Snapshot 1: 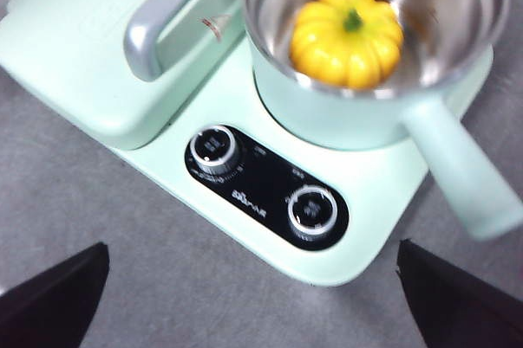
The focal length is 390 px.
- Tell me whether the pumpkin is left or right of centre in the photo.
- right
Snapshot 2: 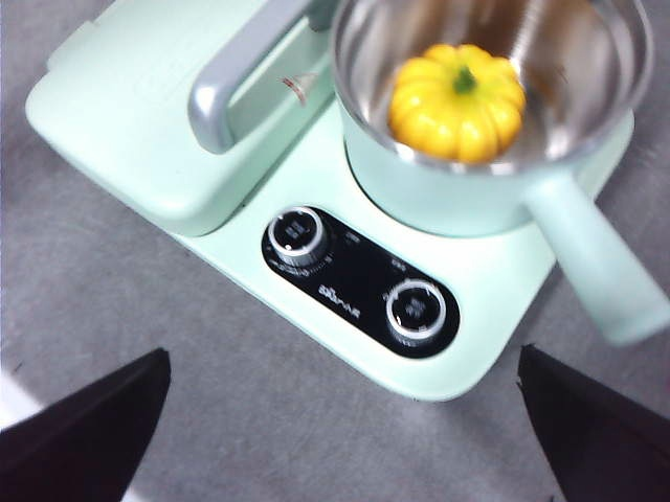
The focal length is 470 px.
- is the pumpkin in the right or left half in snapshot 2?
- right
